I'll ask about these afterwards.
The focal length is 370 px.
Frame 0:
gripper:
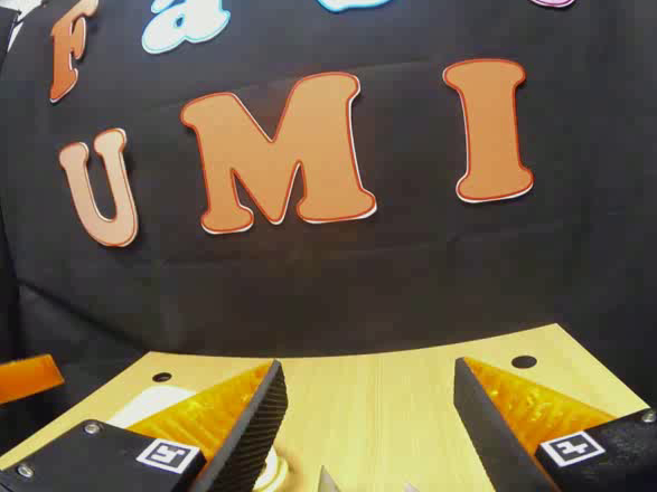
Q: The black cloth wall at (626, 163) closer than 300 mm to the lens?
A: No.
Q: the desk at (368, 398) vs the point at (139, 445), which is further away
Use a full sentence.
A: In this photo, of the desk at (368, 398) and the point at (139, 445), the more distant one is the desk at (368, 398).
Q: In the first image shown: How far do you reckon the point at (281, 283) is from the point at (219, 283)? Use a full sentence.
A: Taking depth into account, the point at (281, 283) and the point at (219, 283) are 148 mm apart.
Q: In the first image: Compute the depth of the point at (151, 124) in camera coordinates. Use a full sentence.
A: The point at (151, 124) has a depth from the camera of 671 mm.
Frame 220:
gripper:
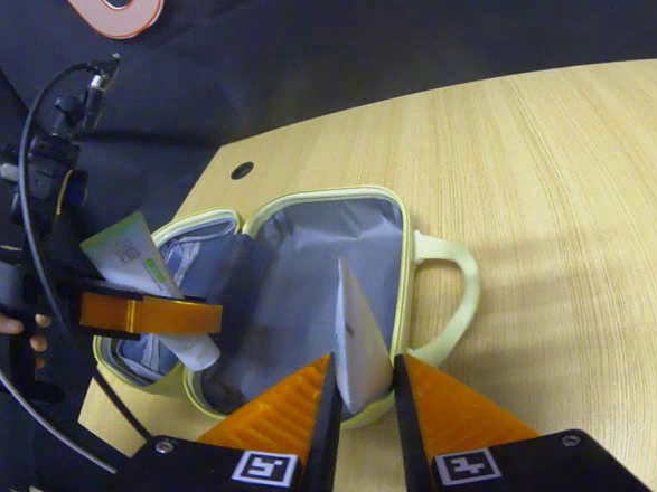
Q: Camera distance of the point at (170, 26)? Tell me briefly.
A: The camera depth at the point at (170, 26) is 514 mm.
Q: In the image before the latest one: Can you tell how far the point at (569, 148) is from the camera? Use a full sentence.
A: The point at (569, 148) has a depth from the camera of 579 mm.
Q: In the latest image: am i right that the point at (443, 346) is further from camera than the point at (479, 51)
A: No.
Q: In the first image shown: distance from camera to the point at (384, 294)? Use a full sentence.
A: The camera is separated from the point at (384, 294) by 755 mm.
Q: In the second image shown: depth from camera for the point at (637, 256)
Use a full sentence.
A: From the look of it, the point at (637, 256) is 270 mm from the camera.
